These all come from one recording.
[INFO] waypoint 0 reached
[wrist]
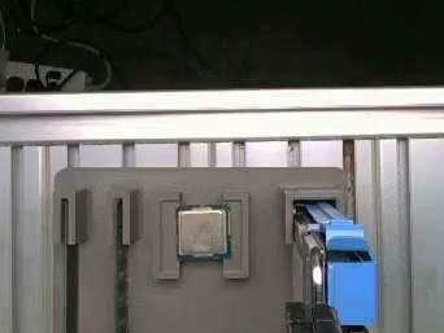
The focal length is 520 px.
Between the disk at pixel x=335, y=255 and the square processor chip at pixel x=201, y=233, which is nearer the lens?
disk

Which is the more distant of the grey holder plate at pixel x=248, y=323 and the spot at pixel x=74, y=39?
spot at pixel x=74, y=39

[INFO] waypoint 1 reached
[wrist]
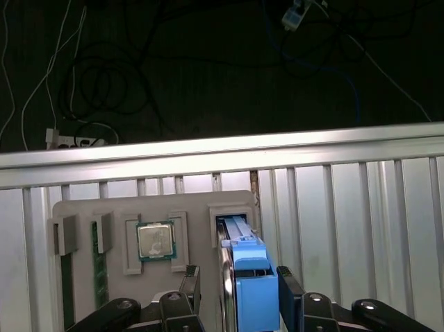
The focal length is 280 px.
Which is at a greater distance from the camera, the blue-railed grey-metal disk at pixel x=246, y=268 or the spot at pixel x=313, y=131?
spot at pixel x=313, y=131

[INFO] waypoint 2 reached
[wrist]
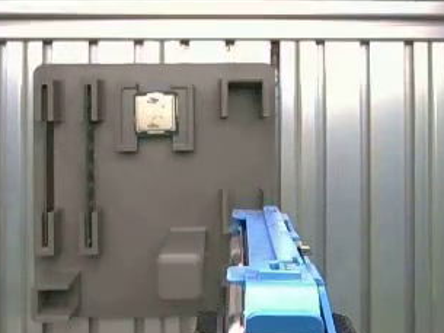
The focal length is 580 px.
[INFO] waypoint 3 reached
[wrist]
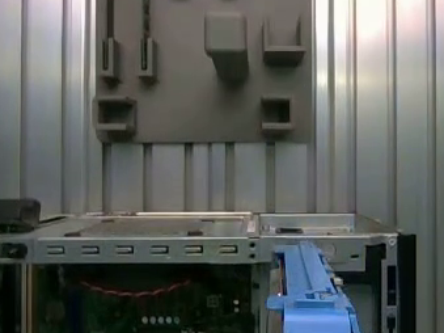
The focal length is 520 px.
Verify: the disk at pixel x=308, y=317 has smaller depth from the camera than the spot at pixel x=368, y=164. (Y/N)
Y

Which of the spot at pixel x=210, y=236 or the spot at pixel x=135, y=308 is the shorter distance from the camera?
spot at pixel x=210, y=236

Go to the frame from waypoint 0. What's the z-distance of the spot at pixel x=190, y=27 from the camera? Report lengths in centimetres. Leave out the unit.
120.1

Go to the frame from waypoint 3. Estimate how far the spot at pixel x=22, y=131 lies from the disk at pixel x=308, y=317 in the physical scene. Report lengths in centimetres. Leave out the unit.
44.8

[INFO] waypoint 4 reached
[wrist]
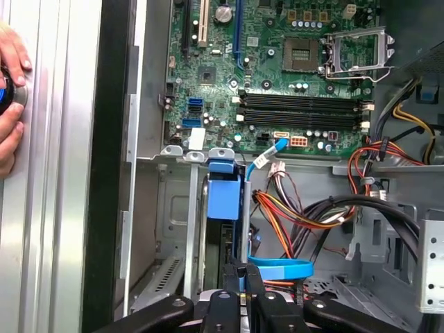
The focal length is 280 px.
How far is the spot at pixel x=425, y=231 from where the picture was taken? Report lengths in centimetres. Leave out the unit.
17.6

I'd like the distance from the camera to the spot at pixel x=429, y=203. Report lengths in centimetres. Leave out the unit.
21.9

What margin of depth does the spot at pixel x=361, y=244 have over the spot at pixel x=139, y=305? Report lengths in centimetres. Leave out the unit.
7.3

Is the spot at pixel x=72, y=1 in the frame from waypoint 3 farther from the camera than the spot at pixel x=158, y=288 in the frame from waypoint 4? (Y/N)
Y

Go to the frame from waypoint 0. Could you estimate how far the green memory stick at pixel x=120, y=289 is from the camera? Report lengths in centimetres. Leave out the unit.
35.6

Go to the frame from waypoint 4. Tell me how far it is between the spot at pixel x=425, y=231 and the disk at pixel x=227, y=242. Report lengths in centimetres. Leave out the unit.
13.0

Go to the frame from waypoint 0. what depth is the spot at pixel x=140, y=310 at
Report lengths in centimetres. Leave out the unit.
37.5

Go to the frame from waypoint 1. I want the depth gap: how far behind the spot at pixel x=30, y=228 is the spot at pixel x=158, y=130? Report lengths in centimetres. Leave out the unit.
83.7

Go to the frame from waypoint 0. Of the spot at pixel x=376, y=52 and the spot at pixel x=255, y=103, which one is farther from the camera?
spot at pixel x=376, y=52

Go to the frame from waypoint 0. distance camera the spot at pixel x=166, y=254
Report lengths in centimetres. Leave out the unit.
36.4

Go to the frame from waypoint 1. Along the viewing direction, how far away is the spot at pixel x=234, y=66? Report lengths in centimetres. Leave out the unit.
113.6

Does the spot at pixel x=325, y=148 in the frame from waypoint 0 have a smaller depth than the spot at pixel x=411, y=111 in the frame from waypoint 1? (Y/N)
Y

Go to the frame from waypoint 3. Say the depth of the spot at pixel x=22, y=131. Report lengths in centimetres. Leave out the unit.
52.1

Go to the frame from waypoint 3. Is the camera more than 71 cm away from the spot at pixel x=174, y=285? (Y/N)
N

